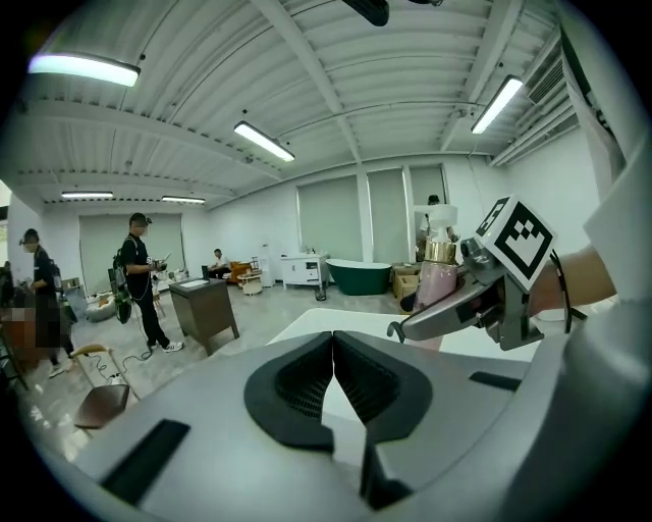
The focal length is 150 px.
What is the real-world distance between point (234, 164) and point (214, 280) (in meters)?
2.506

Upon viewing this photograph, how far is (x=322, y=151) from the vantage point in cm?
262.3

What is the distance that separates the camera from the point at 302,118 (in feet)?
5.539

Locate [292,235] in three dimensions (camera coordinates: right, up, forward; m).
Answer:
(-0.856, 0.596, 3.696)

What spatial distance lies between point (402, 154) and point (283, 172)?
263.3 centimetres

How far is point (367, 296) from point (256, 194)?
388.5 cm

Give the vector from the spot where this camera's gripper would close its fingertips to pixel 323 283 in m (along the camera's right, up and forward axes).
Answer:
(-0.101, -0.486, 3.198)

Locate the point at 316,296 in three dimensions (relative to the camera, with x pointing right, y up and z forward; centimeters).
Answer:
(-20.6, -66.8, 272.2)

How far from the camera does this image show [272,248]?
12.895 feet

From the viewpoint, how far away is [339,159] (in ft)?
9.377

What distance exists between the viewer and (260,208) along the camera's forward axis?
391.3cm

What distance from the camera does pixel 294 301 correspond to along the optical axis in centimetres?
275.7

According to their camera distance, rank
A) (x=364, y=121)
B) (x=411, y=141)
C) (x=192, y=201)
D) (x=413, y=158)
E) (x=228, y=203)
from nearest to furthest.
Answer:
1. (x=364, y=121)
2. (x=411, y=141)
3. (x=413, y=158)
4. (x=192, y=201)
5. (x=228, y=203)

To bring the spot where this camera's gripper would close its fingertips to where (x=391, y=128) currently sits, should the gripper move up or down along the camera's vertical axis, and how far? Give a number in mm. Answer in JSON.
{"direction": "up", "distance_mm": 2157}

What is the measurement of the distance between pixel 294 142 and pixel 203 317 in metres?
2.882

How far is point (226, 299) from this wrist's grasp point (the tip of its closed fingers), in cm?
194.0

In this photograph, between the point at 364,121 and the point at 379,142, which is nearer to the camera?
the point at 364,121

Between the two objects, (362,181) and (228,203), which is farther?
(228,203)

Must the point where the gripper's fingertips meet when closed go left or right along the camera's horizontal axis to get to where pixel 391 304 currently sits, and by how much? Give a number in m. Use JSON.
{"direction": "right", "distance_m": 1.006}

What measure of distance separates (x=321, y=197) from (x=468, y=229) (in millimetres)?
3218

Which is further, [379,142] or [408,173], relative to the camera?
[408,173]

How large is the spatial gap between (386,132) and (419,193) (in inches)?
53.88

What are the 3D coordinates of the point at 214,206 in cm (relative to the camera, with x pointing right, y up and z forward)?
(-385.4, 179.8, 439.4)

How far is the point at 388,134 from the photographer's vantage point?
2080 mm

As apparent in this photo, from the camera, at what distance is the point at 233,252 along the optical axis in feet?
14.552

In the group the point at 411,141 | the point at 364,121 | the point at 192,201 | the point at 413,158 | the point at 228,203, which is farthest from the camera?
the point at 228,203

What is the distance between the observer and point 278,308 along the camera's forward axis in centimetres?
249.2
